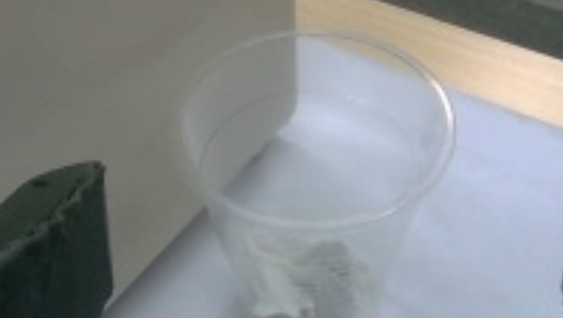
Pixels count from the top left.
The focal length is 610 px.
1. How much distance separates the camera from point (144,119) (mm)?
179 mm
2. Which is at a greater distance from the camera, point (443,246) or point (164,12)?
point (443,246)
3. Is point (111,63) at less than 100 mm from the camera? Write 1 for yes and 0 for no.
0
4. Let me know whether point (147,305) is farther from the camera than 350 mm. Write 1 for yes and 0 for no.
0
5. Depth estimate for point (88,130), please. Give it in mm.
160 mm
6. What's the camera's distance to point (23,175) (mm)?
147 mm
7. Determine the distance from point (443,246) to point (88,130). Give it in mm.
144 mm
